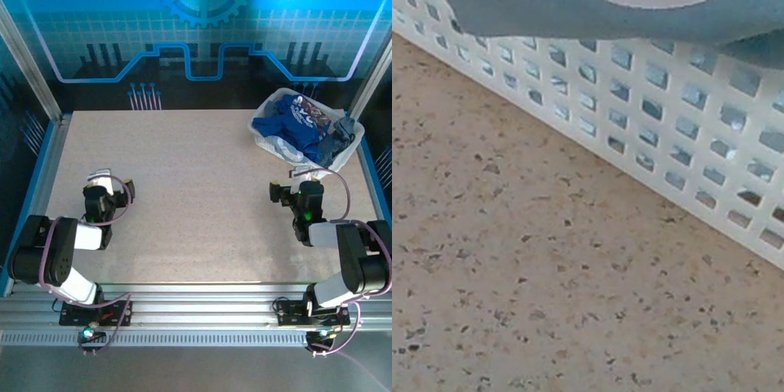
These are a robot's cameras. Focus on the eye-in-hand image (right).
The basket wall at (x=772, y=180) — depth? (in mm)
180 mm

Say the depth of the surface at (x=582, y=305). (in mm)
200 mm

How far apart are the surface at (x=469, y=213) and the basket wall at (x=772, y=180) in real space, point to point? (in mm)
91 mm

